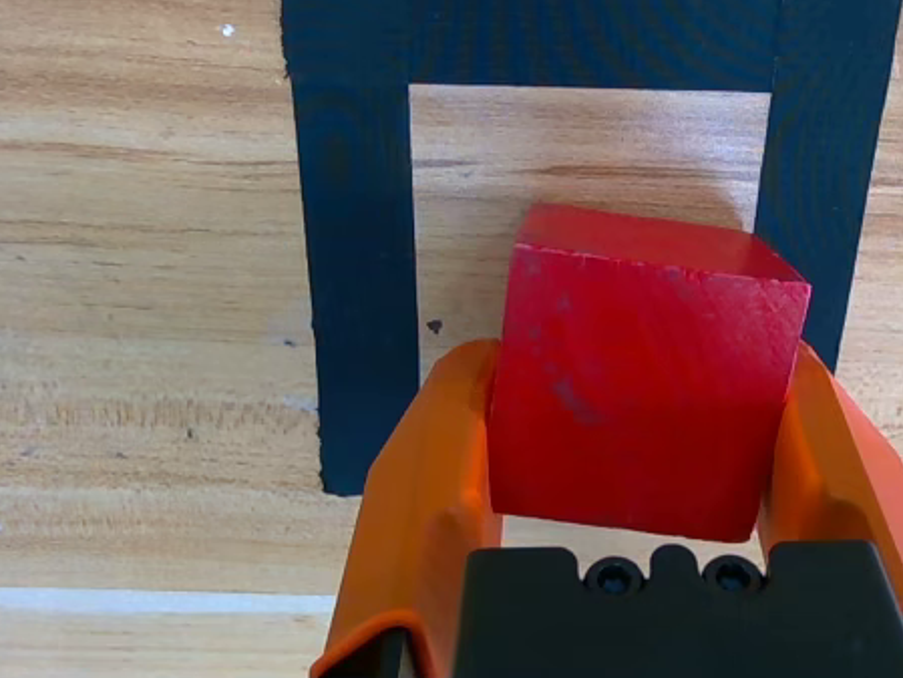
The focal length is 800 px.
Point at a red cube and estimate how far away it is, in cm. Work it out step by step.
Location: (650, 332)
Endpoints: (502, 355), (783, 394)
Apparent size = √((783 − 502)² + (394 − 355)²) = 284 px
True size ≈ 3.8 cm
Distance from the camera = focal length × true size / apparent size = 800 × 3.8 / 284 = 10.7 cm
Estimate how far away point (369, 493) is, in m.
0.10
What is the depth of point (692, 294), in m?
0.10
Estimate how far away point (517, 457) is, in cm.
11.1
